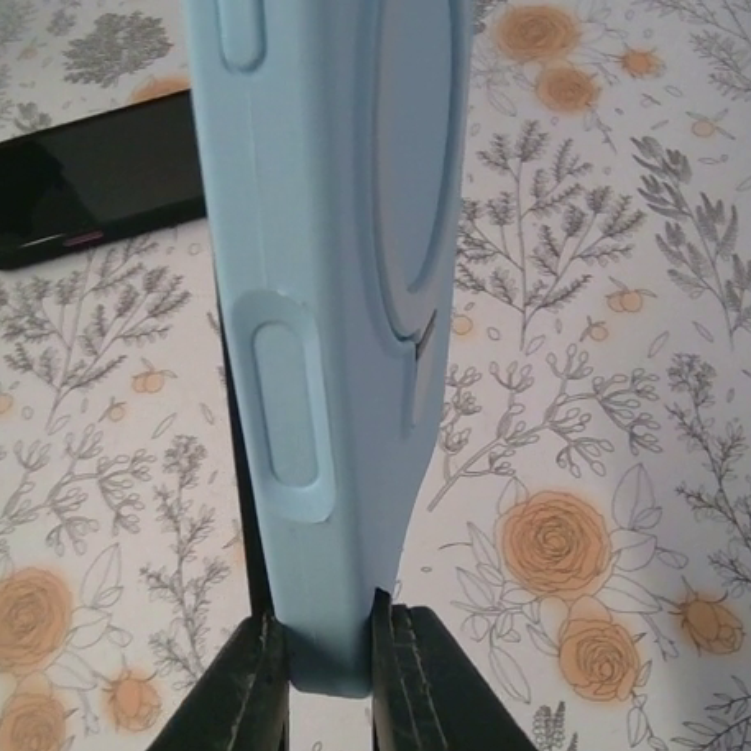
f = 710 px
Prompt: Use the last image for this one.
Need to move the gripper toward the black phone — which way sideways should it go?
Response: Left.

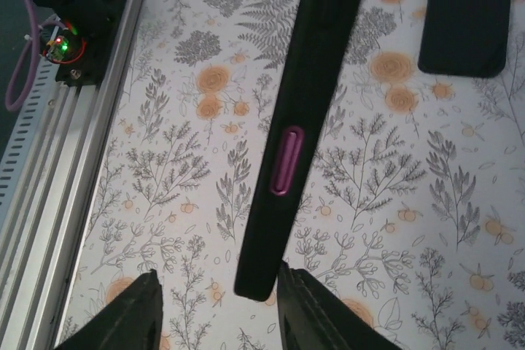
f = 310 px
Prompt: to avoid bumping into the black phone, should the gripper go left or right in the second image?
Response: Left.

